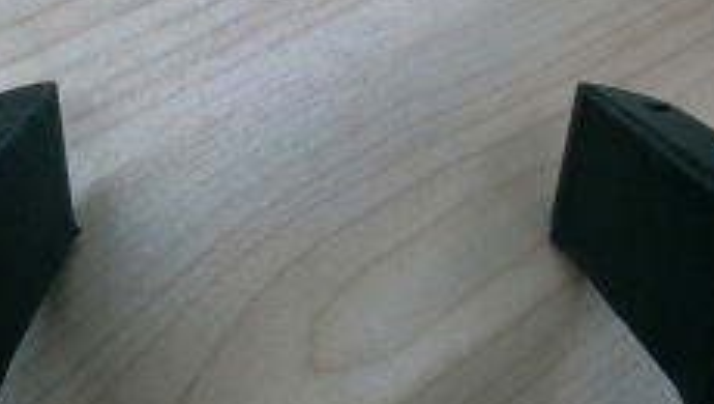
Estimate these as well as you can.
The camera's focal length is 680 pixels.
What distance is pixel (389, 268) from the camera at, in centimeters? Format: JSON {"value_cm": 11.2}
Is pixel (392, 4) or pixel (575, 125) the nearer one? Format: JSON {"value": "pixel (575, 125)"}
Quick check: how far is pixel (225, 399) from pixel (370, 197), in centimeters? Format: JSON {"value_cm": 4.0}
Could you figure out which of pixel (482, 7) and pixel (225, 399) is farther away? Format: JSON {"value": "pixel (482, 7)"}
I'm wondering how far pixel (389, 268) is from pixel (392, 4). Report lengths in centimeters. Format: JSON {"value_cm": 5.1}
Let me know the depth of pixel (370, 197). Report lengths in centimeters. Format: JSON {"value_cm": 11.6}
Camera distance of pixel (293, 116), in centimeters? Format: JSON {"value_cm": 11.8}
